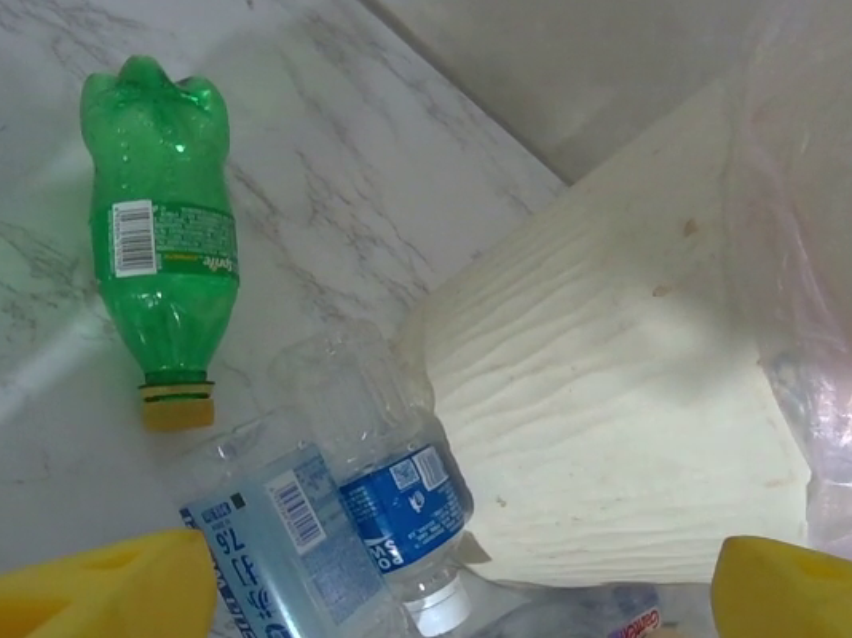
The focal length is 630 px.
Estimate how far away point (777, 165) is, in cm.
20.2
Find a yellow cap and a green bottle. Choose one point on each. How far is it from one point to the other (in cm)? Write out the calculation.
Yellow cap: at (177, 405), depth ≈ 27.2 cm
Green bottle: at (157, 133), depth ≈ 26.8 cm
Difference in the image plane ≈ 11.8 cm
Depth difference = 27.2 - 26.8 = 0.4 cm
Straight-line distance = √(difference in the image plane² + depth difference²) = √(11.8² + 0.4²) = 11.8 cm
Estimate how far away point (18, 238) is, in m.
0.274
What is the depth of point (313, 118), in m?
0.421
